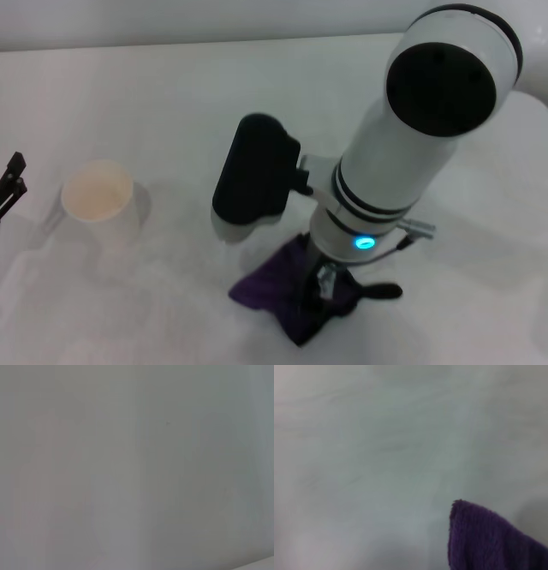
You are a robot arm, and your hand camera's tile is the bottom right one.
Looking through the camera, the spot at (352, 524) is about 287 mm away.
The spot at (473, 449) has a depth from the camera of 292 mm.
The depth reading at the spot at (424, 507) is 286 mm.
